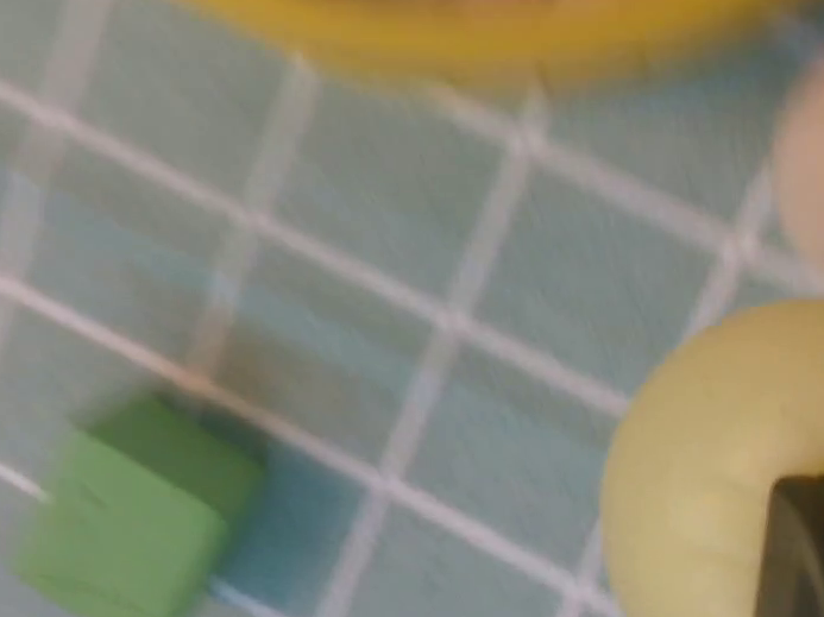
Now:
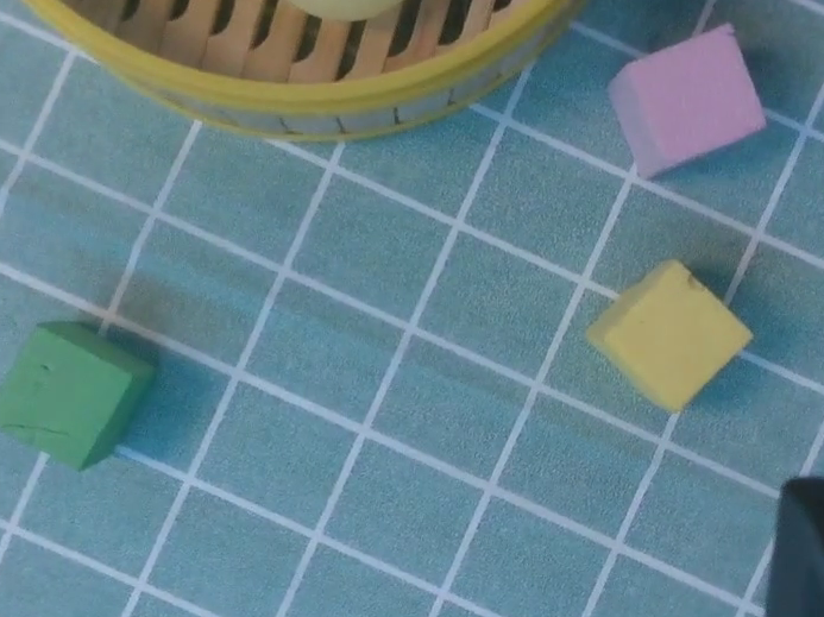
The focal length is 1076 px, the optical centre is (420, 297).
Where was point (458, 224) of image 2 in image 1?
[740, 243]
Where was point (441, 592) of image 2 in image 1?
out of view
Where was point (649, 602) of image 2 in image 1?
out of view
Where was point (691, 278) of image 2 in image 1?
out of view
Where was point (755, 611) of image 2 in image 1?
out of view
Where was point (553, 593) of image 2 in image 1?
out of view
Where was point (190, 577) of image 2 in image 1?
out of view
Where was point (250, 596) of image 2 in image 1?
out of view
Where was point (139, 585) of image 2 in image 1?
out of view
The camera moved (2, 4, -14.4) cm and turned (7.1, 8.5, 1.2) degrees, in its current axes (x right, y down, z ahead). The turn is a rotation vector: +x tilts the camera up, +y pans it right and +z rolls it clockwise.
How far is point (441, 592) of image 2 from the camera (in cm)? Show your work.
Same point in image 1: out of view, so can't triangulate
Depth ~ 37.4 cm
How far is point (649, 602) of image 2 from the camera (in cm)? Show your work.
Same point in image 1: out of view, so can't triangulate
Depth ~ 37.4 cm
